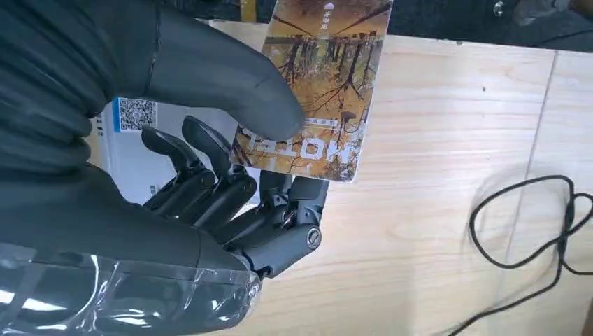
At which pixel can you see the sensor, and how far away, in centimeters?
[136, 150], 19.2 centimeters

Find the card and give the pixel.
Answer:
(318, 83)

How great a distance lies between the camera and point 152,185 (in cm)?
20.3

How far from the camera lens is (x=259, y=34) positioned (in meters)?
0.20

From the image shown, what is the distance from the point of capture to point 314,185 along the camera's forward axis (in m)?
0.13

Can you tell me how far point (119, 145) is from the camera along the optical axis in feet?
0.62
